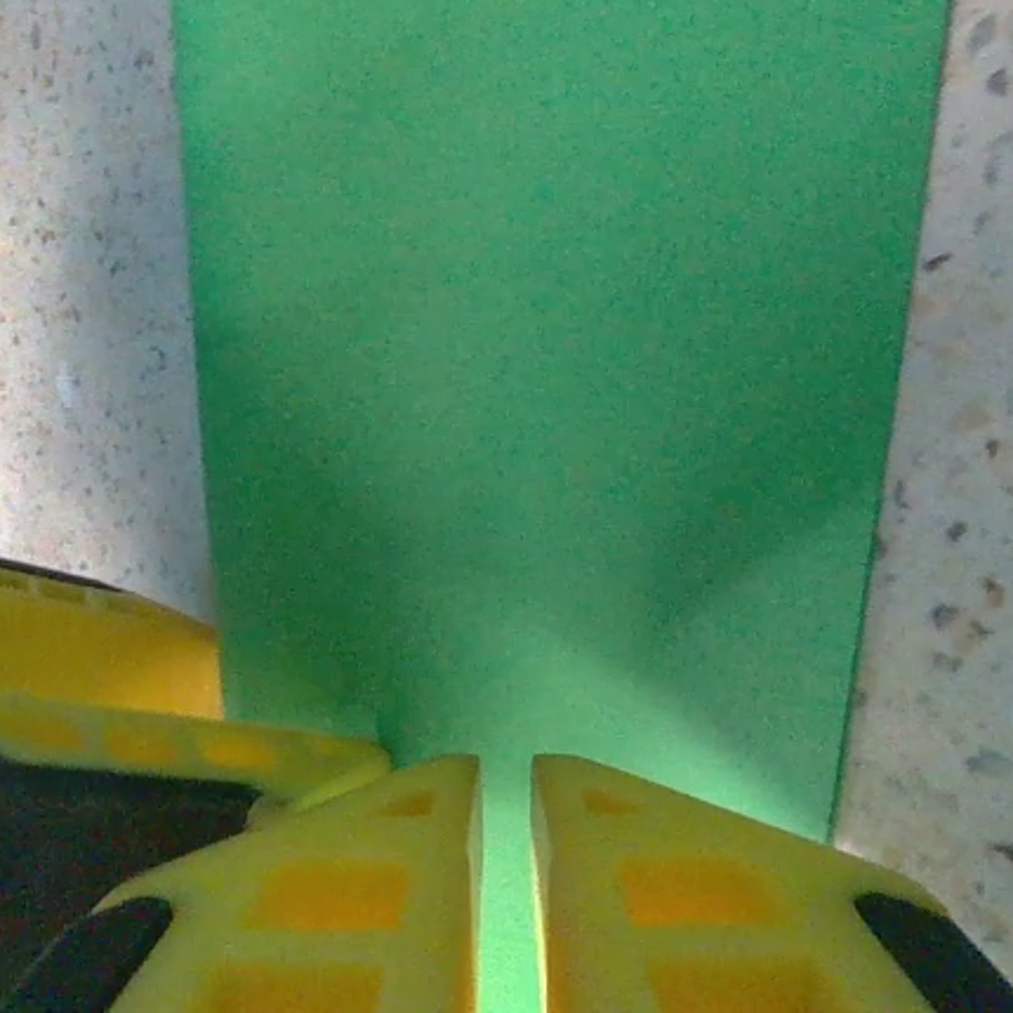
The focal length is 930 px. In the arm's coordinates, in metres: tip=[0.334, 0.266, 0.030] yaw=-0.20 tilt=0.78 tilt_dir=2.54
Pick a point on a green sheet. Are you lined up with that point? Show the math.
Green sheet: at (559, 163)
Spot straight below the gripper: (622, 729)
Gap right in the image ~ -0.008 m
Gap up in the image ~ 0.065 m
Image right, in the arm's axes = (cos(yaw), sin(yaw)) = (cos(-0.20), sin(-0.20)) = (0.980, -0.199)
Image up, in the arm's axes = (-sin(yaw), cos(yaw)) = (0.199, 0.980)
Move = gap right * image right + gap up * image up = -0.008 * (0.980, -0.199) + 0.065 * (0.199, 0.980) = (0.005, 0.065) m
Goal = tip + move = (0.334, 0.266) + (0.005, 0.065) = (0.339, 0.331) m
Length of the move = sqrt(0.005**2 + 0.065**2) = 0.065 m
Lined up (within 0.02 m)? 0.065 >= 0.02, so no
